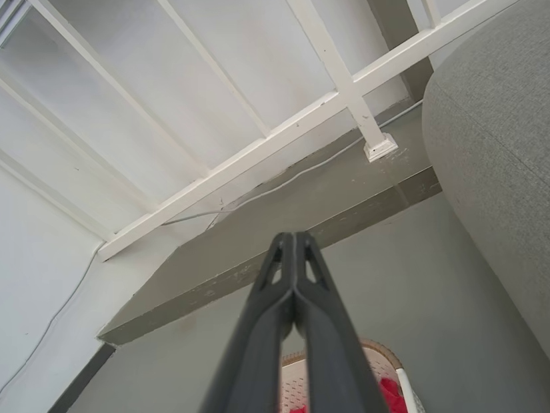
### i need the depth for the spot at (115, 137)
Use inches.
Depth: 40.1 inches.

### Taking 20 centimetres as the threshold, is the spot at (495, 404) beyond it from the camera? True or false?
true

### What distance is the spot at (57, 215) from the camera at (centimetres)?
The spot at (57, 215) sits about 90.9 centimetres away.

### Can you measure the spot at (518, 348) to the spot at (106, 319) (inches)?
approx 41.9 inches

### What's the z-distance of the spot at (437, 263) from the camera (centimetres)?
The camera is 56.6 centimetres from the spot at (437, 263).

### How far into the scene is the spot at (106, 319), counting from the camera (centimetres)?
About 102.0 centimetres.

